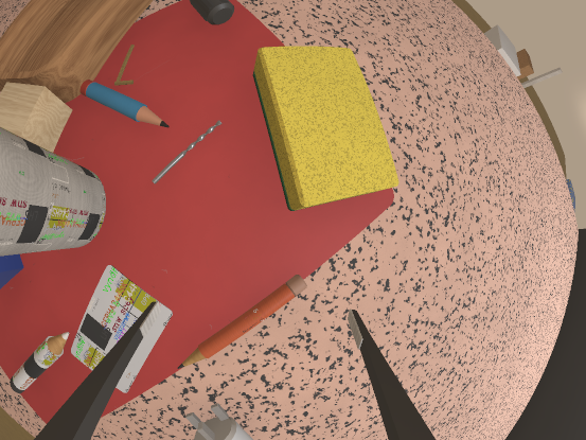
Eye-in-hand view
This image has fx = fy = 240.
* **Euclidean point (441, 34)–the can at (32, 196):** 43.1 cm
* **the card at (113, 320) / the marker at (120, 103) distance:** 14.3 cm
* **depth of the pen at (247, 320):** 13.4 cm
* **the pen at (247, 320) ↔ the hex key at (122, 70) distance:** 19.8 cm
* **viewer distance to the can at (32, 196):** 5.4 cm
